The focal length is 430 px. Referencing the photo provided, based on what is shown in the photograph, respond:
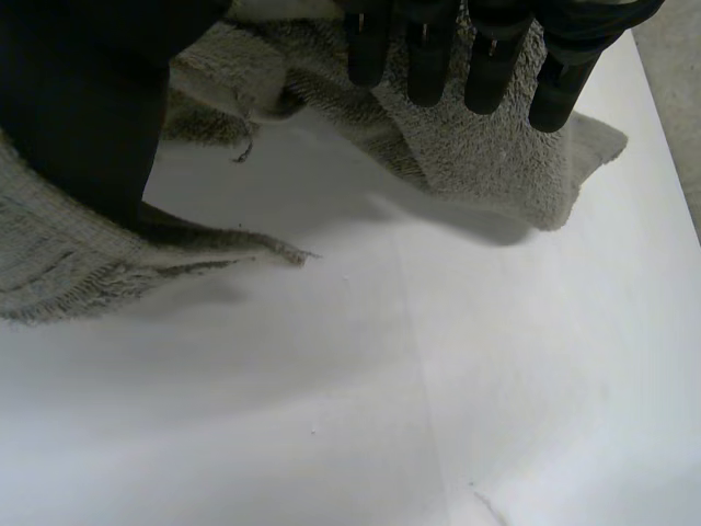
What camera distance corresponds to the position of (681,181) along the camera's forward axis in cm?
59.6

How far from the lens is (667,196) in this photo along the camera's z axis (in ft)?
1.82

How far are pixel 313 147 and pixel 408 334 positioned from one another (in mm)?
125

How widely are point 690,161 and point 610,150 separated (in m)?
0.36

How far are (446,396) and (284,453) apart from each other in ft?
0.36

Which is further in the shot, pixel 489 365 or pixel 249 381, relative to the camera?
pixel 489 365

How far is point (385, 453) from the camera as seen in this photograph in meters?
0.23

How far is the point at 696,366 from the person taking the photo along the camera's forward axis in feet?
1.58

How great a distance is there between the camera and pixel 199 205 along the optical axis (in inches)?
8.29

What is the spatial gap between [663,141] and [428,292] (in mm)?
540

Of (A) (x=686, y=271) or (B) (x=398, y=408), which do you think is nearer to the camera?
(B) (x=398, y=408)

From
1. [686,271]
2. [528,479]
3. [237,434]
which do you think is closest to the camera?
[237,434]

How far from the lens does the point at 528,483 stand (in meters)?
0.29

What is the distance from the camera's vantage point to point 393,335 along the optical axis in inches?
10.01

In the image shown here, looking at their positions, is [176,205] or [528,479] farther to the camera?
[528,479]

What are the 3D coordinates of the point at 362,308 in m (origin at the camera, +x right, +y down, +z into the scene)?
(0.009, 0.028, 0.246)

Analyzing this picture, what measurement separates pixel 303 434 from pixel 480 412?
0.420 ft

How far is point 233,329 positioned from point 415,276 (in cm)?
12.1

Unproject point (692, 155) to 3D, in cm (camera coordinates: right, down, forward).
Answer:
(47.6, -14.3, 58.7)

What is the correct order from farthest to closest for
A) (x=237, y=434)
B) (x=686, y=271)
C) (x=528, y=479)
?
(x=686, y=271) > (x=528, y=479) > (x=237, y=434)

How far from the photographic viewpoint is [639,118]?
57.0 centimetres

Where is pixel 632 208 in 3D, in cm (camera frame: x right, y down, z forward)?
(32.3, -5.7, 48.3)

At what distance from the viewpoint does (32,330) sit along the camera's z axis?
0.16m
